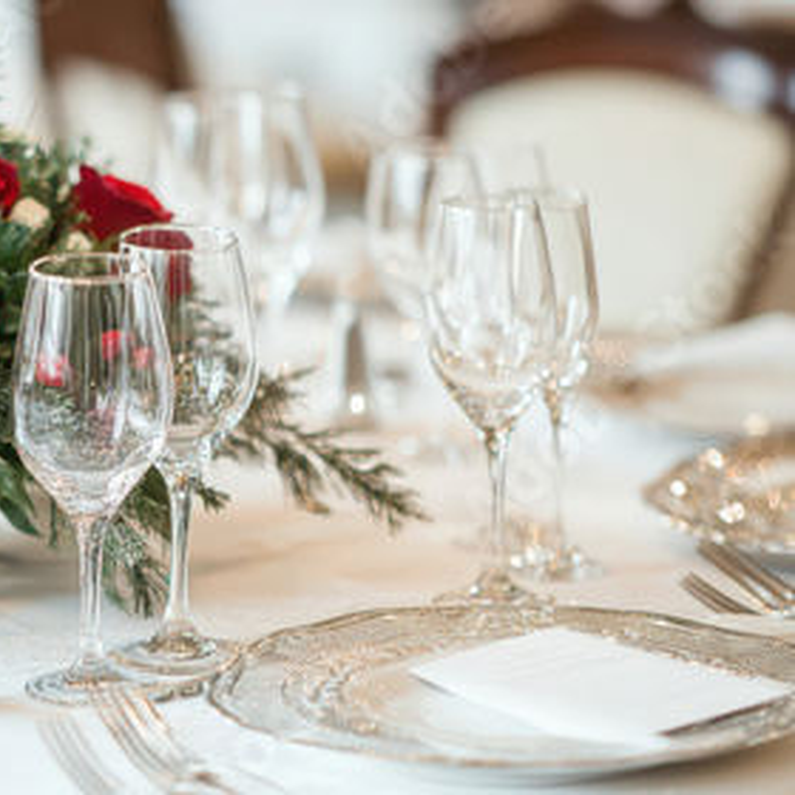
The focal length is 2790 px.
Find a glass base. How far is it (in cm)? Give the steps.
Location: (83, 682)
Edge pixels: (26, 691), (151, 680)
Size in pixels = √((151 − 26)² + (691 − 680)²) = 125 px
Physical size ≈ 6.0 cm
Depth = focal length × physical size / size in pixels = 2790 × 6.0 / 125 = 133.9 cm
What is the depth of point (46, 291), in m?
1.242
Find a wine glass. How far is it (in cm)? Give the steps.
Location: (92, 418)
Edge pixels: (80, 702), (97, 254)
Size in pixels = √((97 − 80)² + (702 − 254)²) = 448 px
Physical size ≈ 20.2 cm
Depth = focal length × physical size / size in pixels = 2790 × 20.2 / 448 = 125.8 cm
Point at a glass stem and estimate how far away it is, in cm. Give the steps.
Location: (180, 552)
Edge pixels: (177, 634), (185, 469)
Size in pixels = √((185 − 177)² + (634 − 469)²) = 165 px
Physical size ≈ 8.1 cm
Depth = focal length × physical size / size in pixels = 2790 × 8.1 / 165 = 137.0 cm
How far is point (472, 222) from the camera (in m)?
1.422
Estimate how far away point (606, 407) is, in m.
1.794
